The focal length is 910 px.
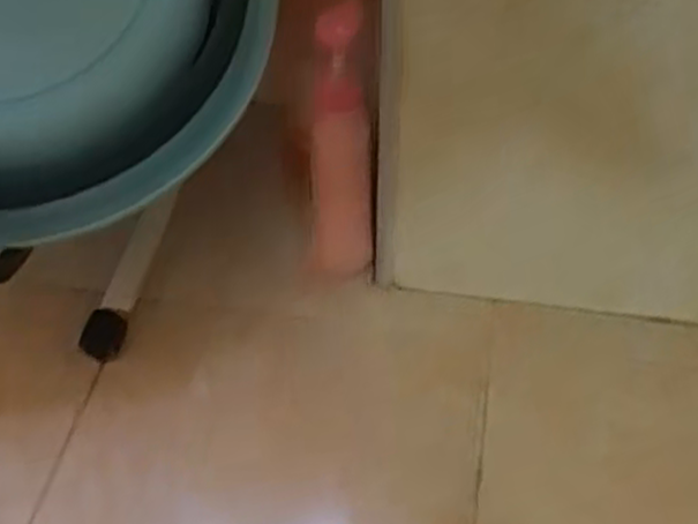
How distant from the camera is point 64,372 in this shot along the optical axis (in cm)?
71.5

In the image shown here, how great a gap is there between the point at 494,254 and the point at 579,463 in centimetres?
17.6

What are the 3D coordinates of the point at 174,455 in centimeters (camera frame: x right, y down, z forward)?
(-12.6, 14.0, 65.7)

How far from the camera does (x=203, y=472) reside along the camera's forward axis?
2.128 ft

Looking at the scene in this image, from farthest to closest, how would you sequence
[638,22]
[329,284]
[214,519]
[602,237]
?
[329,284] > [602,237] > [214,519] > [638,22]

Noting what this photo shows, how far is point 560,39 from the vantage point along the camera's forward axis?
59.4cm

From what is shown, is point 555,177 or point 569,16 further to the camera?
point 555,177

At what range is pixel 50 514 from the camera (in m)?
0.62

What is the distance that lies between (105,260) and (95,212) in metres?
0.16

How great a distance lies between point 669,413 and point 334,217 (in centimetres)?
29.8

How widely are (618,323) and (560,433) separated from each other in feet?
0.35

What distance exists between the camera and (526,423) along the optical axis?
669 millimetres

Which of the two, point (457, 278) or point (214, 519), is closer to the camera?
point (214, 519)

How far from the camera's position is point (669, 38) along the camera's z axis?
0.56m

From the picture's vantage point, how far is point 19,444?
0.68m

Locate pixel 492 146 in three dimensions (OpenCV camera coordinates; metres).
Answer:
(0.105, -0.086, 0.681)

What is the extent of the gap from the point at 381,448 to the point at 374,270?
0.17 m

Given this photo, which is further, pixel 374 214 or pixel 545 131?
pixel 374 214

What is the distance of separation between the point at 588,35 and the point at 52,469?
0.47 metres

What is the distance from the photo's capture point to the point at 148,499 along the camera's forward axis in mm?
632

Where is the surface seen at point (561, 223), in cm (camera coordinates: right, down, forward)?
(15.9, -2.9, 69.7)

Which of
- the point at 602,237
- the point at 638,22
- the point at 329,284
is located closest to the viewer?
the point at 638,22

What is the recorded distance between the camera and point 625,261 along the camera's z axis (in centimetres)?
69.2
